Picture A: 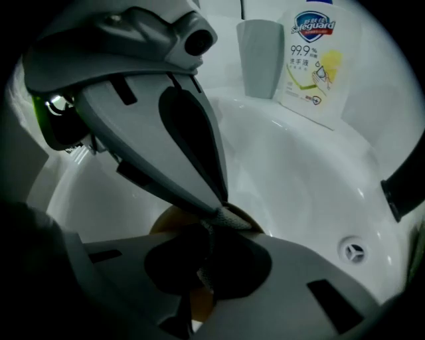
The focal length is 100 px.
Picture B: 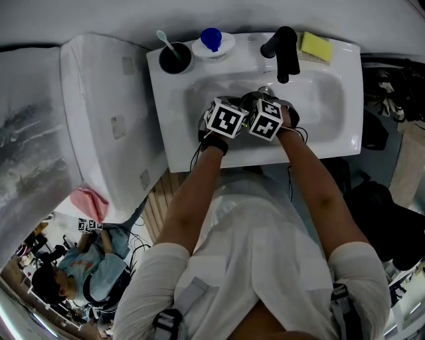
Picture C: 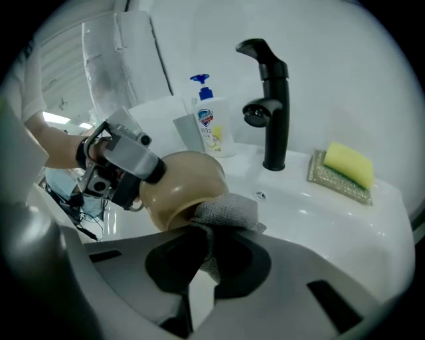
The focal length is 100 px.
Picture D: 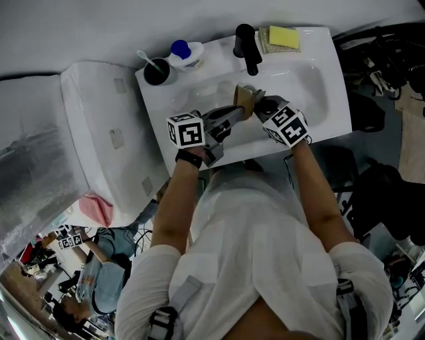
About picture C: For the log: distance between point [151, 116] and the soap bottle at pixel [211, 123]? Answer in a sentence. The segment joining point [151, 116] and the soap bottle at pixel [211, 123] has a length of 30.0 cm.
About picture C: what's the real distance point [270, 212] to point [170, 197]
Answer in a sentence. Taking depth into account, point [270, 212] and point [170, 197] are 18.5 cm apart.
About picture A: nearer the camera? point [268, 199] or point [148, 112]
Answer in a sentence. Between point [268, 199] and point [148, 112], the lens is nearest to point [148, 112].
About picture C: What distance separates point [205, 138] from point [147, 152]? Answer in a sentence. The estimated distance from point [147, 152] to point [205, 138] is 18.6 cm.
